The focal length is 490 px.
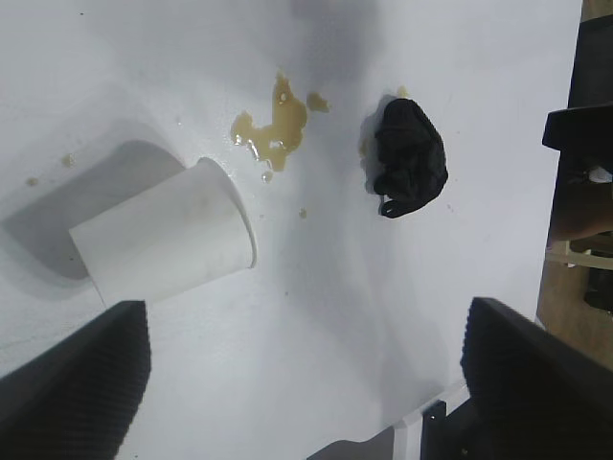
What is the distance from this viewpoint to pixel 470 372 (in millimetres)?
115

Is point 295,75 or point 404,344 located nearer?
point 295,75

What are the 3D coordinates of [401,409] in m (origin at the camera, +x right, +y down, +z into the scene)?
(0.108, 0.228, 0.561)

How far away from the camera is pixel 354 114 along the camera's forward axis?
39.0 centimetres

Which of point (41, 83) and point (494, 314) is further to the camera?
point (41, 83)

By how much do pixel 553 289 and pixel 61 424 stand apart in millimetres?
3608

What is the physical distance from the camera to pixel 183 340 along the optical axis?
32.6 cm

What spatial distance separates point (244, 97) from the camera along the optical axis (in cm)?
31.7

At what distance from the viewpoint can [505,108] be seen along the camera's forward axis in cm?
55.4

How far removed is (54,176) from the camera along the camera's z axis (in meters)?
0.250

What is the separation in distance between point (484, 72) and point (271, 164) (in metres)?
0.291

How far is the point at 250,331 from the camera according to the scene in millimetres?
366

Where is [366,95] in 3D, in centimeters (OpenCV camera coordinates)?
(4.7, -10.0, 39.5)

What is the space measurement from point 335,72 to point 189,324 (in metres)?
0.215

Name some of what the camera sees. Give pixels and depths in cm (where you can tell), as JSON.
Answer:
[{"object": "black rag", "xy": [411, 158], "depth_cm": 39.7}, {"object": "white paper cup", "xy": [164, 241]}, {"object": "yellow-brown stain", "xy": [273, 126], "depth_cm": 33.8}]

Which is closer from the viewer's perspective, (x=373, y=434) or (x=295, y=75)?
(x=295, y=75)

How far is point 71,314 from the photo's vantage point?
27.3 centimetres

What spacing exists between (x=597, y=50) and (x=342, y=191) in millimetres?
598
